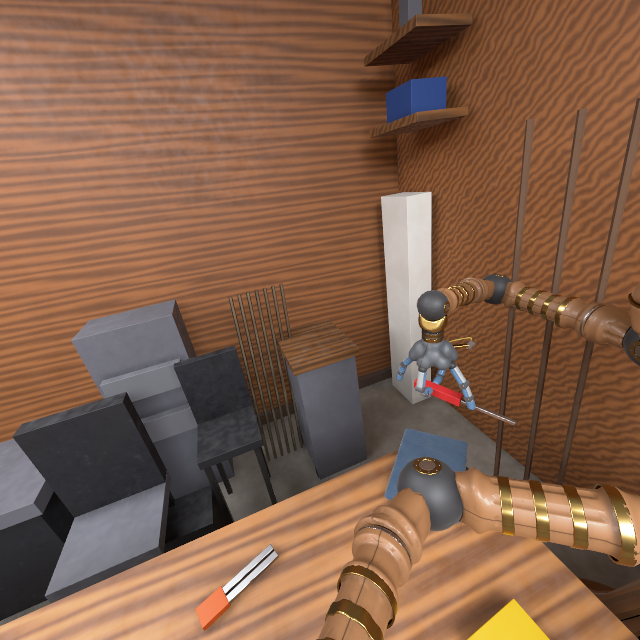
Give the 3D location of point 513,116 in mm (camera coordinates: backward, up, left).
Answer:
(-1373, 909, -864)

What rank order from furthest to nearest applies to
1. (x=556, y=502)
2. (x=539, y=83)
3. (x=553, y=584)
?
(x=539, y=83), (x=553, y=584), (x=556, y=502)

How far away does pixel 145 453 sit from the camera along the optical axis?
1.432 m

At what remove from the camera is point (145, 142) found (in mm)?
1688

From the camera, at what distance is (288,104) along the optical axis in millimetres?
1860

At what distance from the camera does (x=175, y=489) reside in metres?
2.011

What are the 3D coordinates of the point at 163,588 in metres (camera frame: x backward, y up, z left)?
(-0.833, -0.727, 0.424)

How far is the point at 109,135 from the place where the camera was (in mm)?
1626

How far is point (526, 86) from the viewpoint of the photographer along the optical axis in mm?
1290

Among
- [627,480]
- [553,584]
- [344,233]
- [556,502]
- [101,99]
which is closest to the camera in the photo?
[556,502]

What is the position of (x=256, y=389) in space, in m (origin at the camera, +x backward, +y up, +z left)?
(-2.480, -0.560, 0.512)

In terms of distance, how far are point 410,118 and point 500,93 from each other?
15.59 inches

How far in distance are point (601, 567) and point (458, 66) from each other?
8.154ft

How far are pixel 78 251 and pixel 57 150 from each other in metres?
0.511

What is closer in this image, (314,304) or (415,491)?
(415,491)

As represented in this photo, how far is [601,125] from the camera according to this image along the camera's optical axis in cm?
109.7

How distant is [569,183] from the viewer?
0.984m

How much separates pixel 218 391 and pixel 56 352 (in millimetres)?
1072

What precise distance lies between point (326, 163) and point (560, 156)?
50.88 inches

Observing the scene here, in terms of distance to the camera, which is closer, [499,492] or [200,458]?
[499,492]

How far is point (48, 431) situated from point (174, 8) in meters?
2.070

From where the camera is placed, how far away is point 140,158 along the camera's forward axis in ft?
5.593

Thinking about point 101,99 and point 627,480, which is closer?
point 627,480
